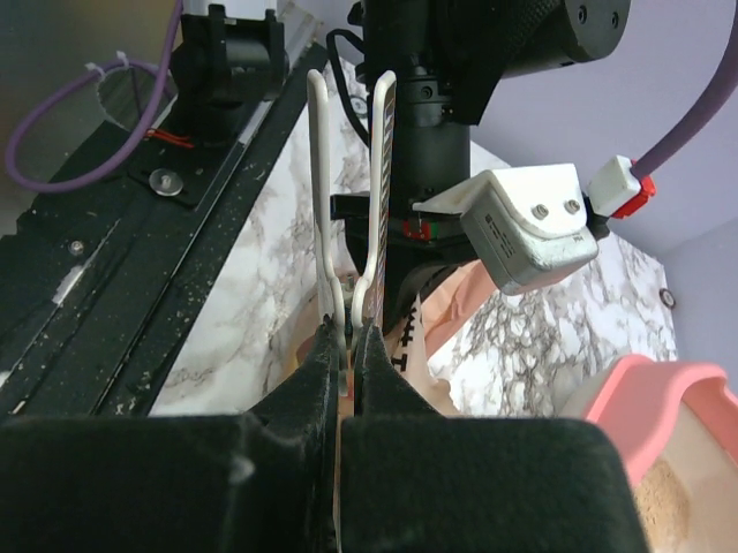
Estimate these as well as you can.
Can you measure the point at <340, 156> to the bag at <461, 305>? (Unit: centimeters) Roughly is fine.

The distance from the point at <340, 156> to the bag at <461, 305> is 30cm.

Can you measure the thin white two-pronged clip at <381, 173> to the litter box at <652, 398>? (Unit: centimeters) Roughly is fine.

The distance from the thin white two-pronged clip at <381, 173> to the litter box at <652, 398> is 44cm.

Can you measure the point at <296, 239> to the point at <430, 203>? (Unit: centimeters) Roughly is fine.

The distance from the point at <296, 239> to the point at <430, 203> is 30cm.

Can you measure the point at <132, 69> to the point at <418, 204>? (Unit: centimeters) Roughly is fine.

The distance from the point at <132, 69> to the point at <418, 204> is 42cm.

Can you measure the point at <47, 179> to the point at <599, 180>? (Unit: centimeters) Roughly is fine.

The distance from the point at <47, 179> to the point at <599, 180> is 43cm.

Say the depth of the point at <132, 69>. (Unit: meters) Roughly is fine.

The depth of the point at <132, 69> is 0.47m.

